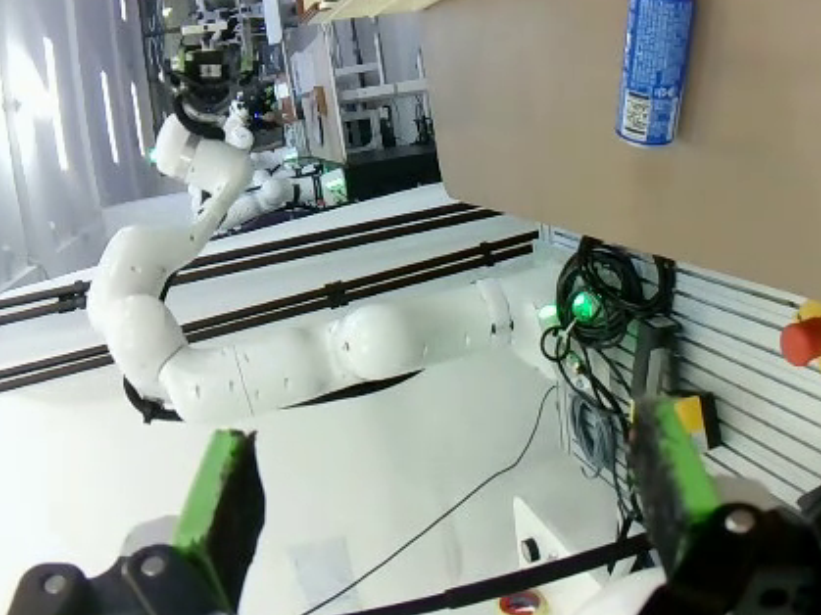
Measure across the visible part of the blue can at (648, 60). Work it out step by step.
Physical size ≈ 5.0 cm
Opposite edges: (623, 58), (686, 64)
Apparent size = √((686 - 623)² + (64 - 58)²) = 63 px
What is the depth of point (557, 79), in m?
0.765
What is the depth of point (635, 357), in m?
0.905
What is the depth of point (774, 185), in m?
0.483
